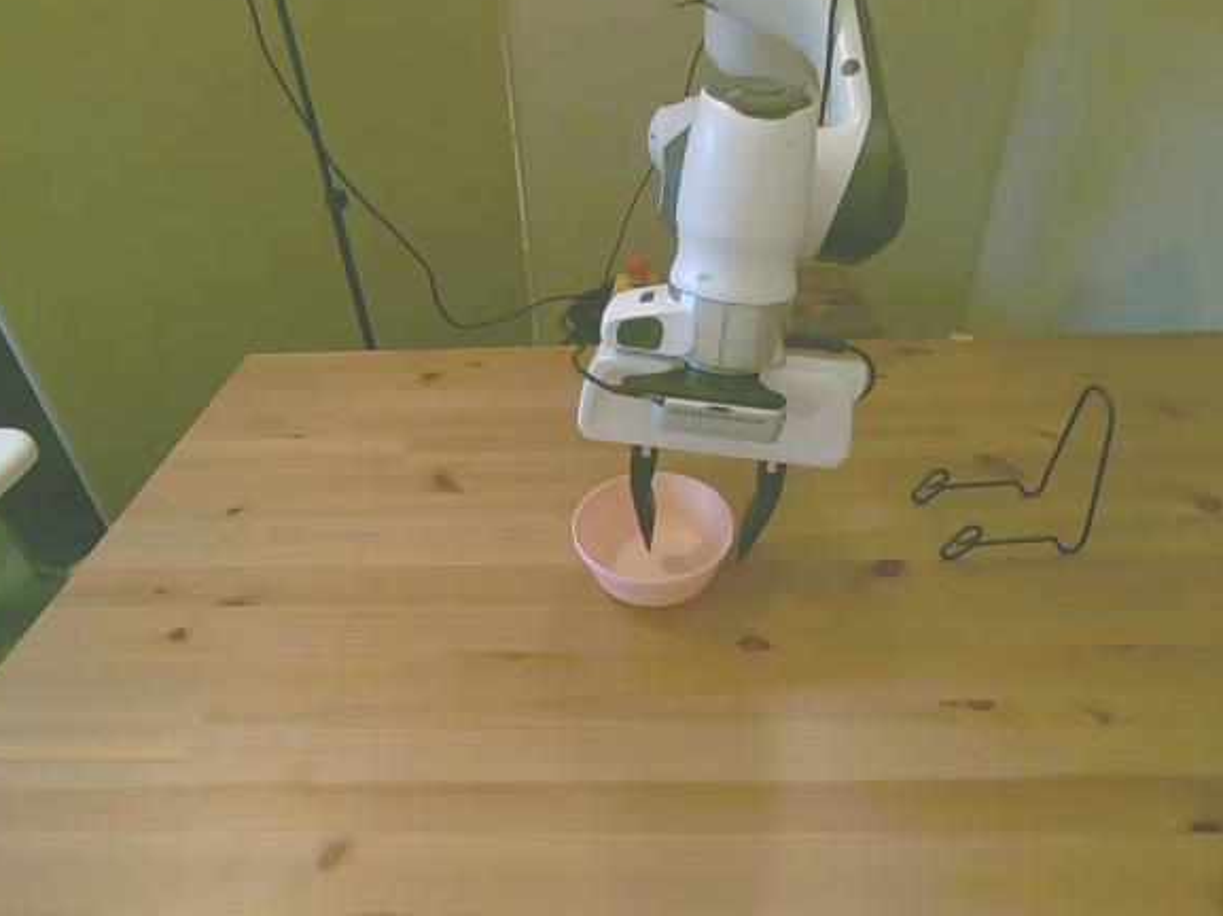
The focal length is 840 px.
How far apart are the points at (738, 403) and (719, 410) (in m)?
0.01
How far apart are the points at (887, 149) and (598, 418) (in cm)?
27.9
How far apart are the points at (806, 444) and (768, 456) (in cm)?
3.1
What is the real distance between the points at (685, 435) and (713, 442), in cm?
2.1
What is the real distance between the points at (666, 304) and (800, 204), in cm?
10.9
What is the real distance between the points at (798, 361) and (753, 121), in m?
0.17
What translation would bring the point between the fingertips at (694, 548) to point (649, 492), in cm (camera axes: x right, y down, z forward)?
-3.7, -4.7, -2.9
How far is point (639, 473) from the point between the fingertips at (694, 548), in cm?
8.4
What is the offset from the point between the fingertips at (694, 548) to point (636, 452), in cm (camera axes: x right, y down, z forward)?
-4.7, -7.9, -4.2
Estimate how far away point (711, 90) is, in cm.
51.8
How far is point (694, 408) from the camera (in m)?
0.60
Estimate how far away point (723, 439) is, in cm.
60.8
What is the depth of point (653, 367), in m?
0.58
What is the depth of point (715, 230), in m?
0.52
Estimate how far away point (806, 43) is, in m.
0.68
